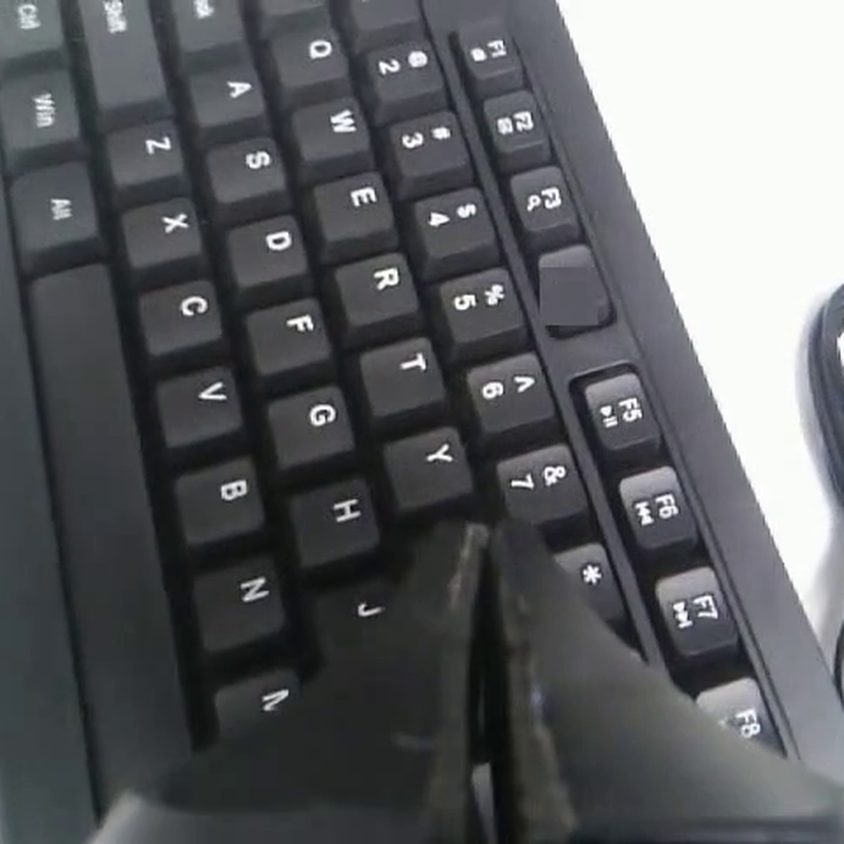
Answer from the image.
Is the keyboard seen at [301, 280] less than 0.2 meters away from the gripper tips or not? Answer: Yes.
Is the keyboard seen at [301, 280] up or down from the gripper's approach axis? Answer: Up.
